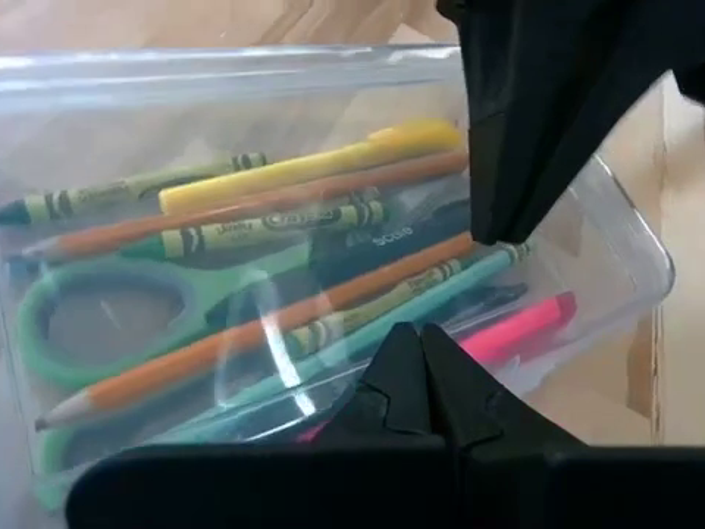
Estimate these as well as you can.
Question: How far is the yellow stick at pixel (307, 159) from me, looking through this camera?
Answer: Somewhere near 21.6 centimeters.

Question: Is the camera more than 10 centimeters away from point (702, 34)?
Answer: yes

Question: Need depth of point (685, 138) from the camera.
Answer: 32.4 centimeters from the camera.

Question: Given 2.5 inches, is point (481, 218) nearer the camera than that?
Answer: no

